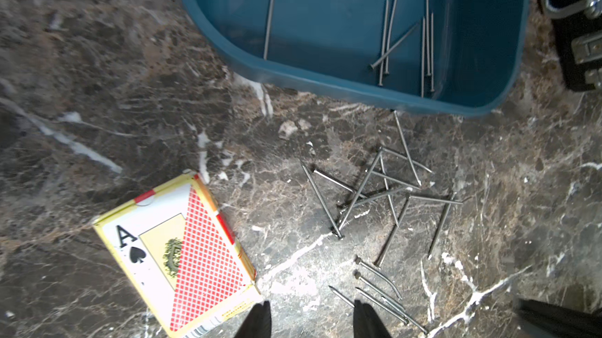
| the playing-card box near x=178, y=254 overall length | 10 centimetres |
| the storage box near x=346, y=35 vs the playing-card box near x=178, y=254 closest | the playing-card box |
